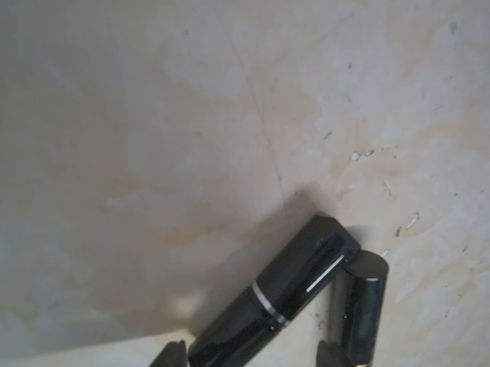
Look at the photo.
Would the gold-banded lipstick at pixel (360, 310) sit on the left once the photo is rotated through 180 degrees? yes
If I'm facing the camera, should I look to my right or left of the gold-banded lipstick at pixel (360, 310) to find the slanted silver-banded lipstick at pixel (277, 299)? right
